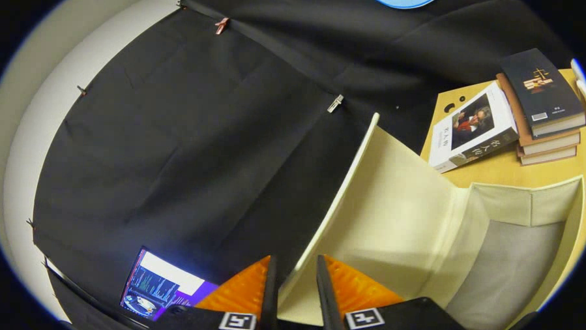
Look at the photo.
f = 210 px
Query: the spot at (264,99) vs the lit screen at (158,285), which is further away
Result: the spot at (264,99)
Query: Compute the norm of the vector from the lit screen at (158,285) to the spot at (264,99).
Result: 0.974 m
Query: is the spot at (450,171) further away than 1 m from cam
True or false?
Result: false
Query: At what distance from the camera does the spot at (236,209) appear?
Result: 0.803 m
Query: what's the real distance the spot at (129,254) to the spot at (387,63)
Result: 1.418 m
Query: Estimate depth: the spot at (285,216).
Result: 0.851 m
